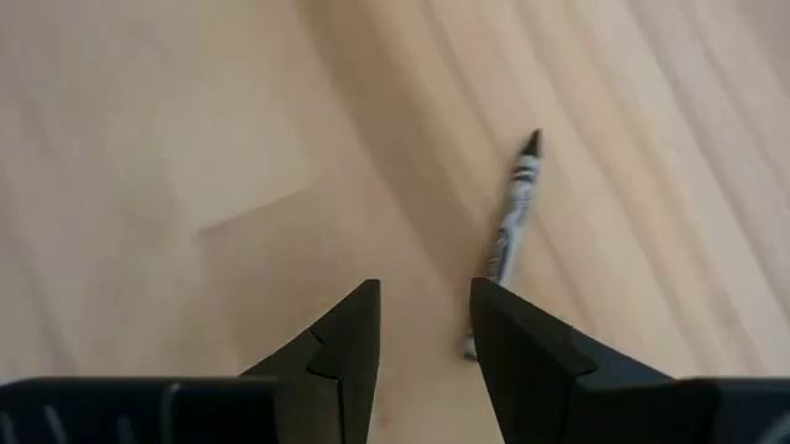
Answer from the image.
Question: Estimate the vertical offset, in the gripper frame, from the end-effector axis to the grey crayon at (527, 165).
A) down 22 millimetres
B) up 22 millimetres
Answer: B)

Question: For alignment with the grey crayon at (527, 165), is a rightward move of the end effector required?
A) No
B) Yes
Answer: B)

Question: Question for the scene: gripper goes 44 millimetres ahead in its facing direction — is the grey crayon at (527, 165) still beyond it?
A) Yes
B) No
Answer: A)

